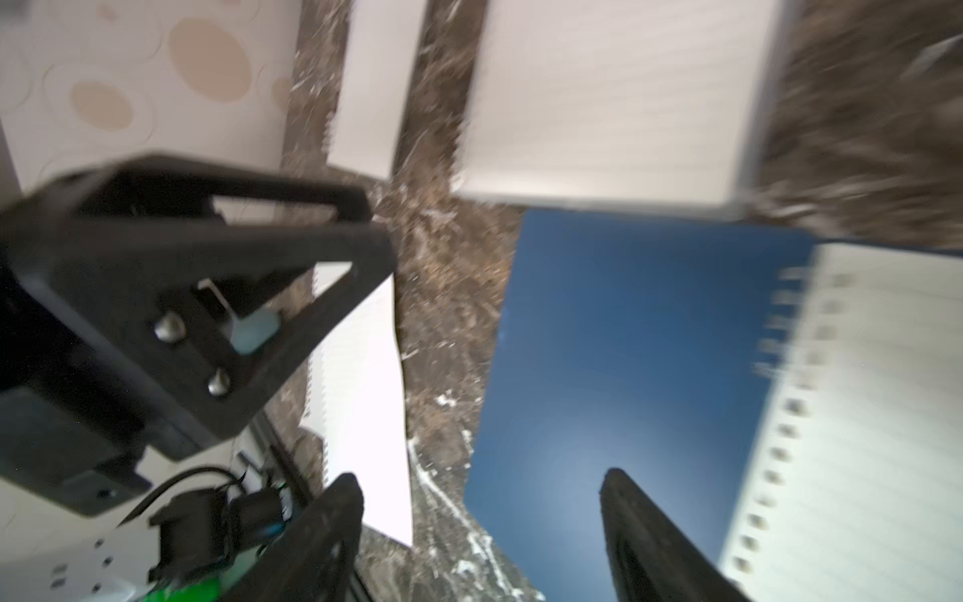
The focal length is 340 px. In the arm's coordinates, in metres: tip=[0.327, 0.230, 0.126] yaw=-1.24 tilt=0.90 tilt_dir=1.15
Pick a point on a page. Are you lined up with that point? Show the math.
Page: at (847, 519)
Spot straight below the gripper: (627, 419)
Error right in the image ≈ 0.079 m
Error up in the image ≈ -0.022 m
Image right, in the arm's axes = (cos(yaw), sin(yaw)) = (cos(-1.24), sin(-1.24)) = (0.325, -0.946)
Image up, in the arm's axes = (-sin(yaw), cos(yaw)) = (0.946, 0.325)
Move = error right × image right + error up × image up = 0.079 × (0.325, -0.946) + (-0.022) × (0.946, 0.325) = (0.005, -0.082) m
Goal = tip + move = (0.327, 0.230) + (0.005, -0.082) = (0.332, 0.148) m
Length of the move = √(0.005² + (-0.082)²) = 0.082 m
Lined up (within 0.02 m)? 0.082 ≥ 0.02, so no
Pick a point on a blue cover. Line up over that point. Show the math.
Blue cover: at (623, 383)
Spot straight below the gripper: (627, 419)
Error right in the image ≈ -0.001 m
Error up in the image ≈ 0.017 m
Image right, in the arm's axes = (cos(yaw), sin(yaw)) = (cos(-1.24), sin(-1.24)) = (0.325, -0.946)
Image up, in the arm's axes = (-sin(yaw), cos(yaw)) = (0.946, 0.325)
Move = error right × image right + error up × image up = -0.001 × (0.325, -0.946) + 0.017 × (0.946, 0.325) = (0.016, 0.006) m
Goal = tip + move = (0.327, 0.230) + (0.016, 0.006) = (0.343, 0.236) m
Length of the move = √(0.016² + 0.006²) = 0.017 m
Lined up to begin with (within 0.02 m)? 0.017 < 0.02, so yes
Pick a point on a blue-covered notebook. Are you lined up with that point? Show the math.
Blue-covered notebook: at (737, 362)
Spot straight below the gripper: (627, 419)
Error right in the image ≈ 0.049 m
Error up in the image ≈ 0.031 m
Image right, in the arm's axes = (cos(yaw), sin(yaw)) = (cos(-1.24), sin(-1.24)) = (0.325, -0.946)
Image up, in the arm's axes = (-sin(yaw), cos(yaw)) = (0.946, 0.325)
Move = error right × image right + error up × image up = 0.049 × (0.325, -0.946) + 0.031 × (0.946, 0.325) = (0.045, -0.036) m
Goal = tip + move = (0.327, 0.230) + (0.045, -0.036) = (0.372, 0.194) m
Length of the move = √(0.045² + (-0.036)²) = 0.058 m
Lined up (within 0.02 m)? 0.058 ≥ 0.02, so no
